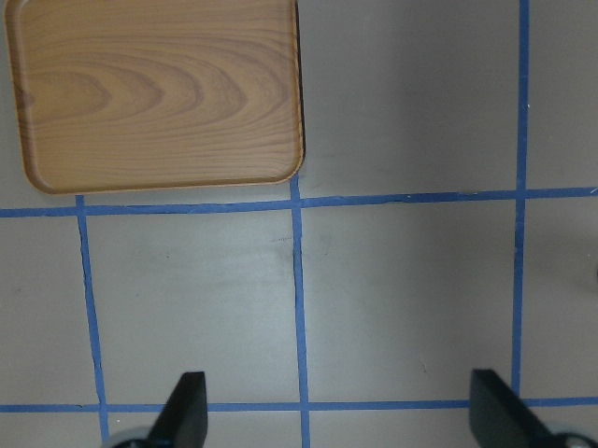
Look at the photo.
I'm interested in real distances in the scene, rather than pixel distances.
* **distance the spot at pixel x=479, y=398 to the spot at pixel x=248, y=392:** 41.3 centimeters
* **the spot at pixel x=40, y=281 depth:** 49.9 centimeters
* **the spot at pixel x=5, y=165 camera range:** 48.2 centimeters
